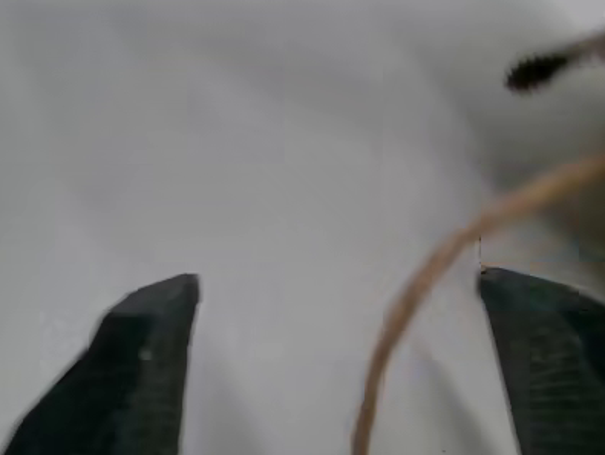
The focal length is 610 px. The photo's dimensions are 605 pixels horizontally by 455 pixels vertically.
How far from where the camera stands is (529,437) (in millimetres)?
84

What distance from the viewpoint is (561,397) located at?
0.076 metres

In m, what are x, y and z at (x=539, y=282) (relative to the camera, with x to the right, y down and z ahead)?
(0.036, 0.008, 0.092)

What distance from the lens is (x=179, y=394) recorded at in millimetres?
87

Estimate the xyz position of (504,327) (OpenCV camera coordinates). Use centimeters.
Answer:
(3.0, 1.5, 9.2)

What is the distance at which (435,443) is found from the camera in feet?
0.383

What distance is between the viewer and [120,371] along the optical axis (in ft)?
0.224

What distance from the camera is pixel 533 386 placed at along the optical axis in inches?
3.28

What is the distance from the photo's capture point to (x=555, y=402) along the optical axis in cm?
7.7

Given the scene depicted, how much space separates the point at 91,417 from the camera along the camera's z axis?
63mm

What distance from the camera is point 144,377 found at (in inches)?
2.74
